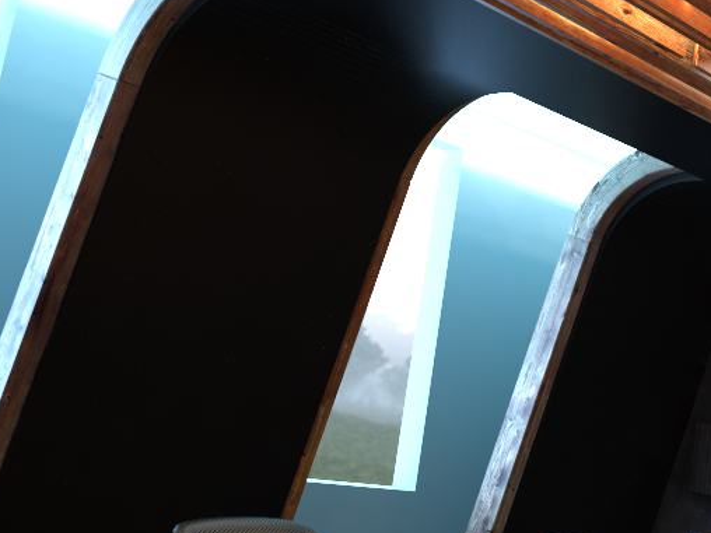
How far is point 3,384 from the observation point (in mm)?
5122

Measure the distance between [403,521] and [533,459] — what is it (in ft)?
3.28

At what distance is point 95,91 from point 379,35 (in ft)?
3.94

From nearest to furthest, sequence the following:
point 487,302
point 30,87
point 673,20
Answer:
point 673,20, point 30,87, point 487,302

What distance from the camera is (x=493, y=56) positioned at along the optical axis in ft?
16.9

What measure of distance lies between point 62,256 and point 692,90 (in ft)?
8.71

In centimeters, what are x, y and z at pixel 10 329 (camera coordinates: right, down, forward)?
(-140, 24, 518)

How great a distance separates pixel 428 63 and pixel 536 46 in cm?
65

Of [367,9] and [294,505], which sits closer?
[367,9]

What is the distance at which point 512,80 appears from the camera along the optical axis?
5.46 meters

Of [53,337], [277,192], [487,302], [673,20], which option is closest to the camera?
[673,20]

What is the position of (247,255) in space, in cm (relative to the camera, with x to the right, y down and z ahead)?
(-49, -6, 564)

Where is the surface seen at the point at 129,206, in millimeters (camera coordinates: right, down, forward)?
(-939, -256, 5179)

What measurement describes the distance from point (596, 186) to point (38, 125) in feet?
10.6

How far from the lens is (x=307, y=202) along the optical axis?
5.77 metres

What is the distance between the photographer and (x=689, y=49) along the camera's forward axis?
4516mm

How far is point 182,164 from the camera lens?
5279 millimetres

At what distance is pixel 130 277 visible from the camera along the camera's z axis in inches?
208

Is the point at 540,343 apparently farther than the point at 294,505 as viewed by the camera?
Yes

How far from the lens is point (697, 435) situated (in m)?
8.35

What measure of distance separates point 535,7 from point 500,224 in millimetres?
4351

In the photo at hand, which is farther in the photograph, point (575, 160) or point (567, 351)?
point (575, 160)

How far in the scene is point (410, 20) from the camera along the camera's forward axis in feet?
15.9
